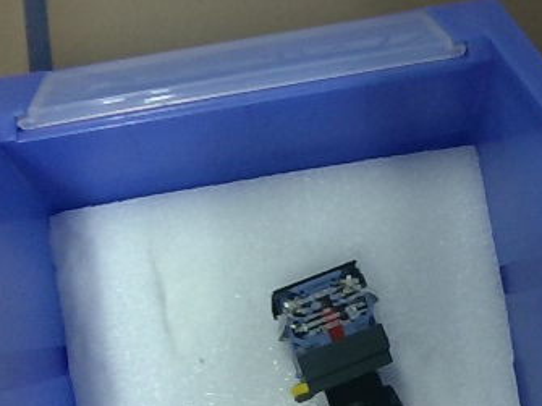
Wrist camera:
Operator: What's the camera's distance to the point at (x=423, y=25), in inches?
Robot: 11.1 inches.
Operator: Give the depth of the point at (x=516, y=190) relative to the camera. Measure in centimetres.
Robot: 25.9 centimetres.
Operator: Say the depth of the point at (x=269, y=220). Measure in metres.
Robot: 0.300 metres.
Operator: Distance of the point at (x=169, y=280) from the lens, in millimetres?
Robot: 297 millimetres.
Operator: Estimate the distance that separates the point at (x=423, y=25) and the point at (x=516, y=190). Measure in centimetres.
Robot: 7.1 centimetres.
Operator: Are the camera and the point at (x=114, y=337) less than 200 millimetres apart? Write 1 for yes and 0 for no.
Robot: 0
